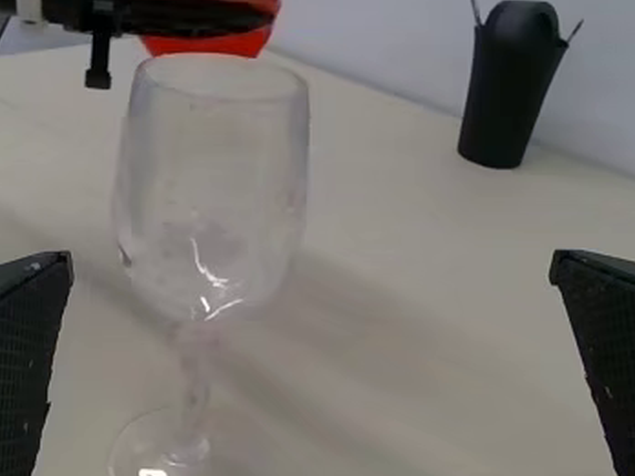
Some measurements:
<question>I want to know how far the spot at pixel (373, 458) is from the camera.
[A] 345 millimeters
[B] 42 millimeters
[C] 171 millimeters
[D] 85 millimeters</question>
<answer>A</answer>
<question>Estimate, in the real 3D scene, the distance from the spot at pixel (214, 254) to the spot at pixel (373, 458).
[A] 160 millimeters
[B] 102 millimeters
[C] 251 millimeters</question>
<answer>A</answer>
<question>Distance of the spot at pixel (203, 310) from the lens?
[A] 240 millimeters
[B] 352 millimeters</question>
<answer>A</answer>
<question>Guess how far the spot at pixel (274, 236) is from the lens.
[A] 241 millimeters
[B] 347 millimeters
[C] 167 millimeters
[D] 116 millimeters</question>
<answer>A</answer>
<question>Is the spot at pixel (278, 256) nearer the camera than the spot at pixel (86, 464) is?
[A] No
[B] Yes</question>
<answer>B</answer>
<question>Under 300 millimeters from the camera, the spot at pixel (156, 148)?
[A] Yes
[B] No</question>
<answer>A</answer>
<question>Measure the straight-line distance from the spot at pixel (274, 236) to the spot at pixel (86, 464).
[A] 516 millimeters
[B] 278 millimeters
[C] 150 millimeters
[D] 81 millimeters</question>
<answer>C</answer>
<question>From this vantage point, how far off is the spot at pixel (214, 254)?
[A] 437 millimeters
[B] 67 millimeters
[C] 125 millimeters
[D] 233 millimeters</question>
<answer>D</answer>
